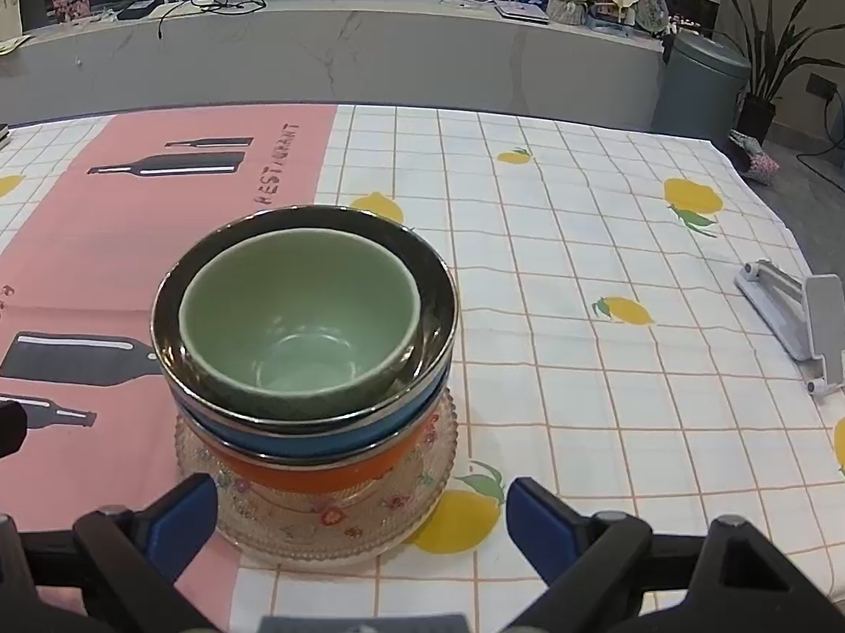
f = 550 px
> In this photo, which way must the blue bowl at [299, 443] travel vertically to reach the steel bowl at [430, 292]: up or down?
up
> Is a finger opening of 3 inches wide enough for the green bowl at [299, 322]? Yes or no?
No.
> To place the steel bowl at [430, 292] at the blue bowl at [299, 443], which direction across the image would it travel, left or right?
left
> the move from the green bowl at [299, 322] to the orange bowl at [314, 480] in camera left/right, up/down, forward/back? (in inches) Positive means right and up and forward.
0.4, -2.7, -1.7
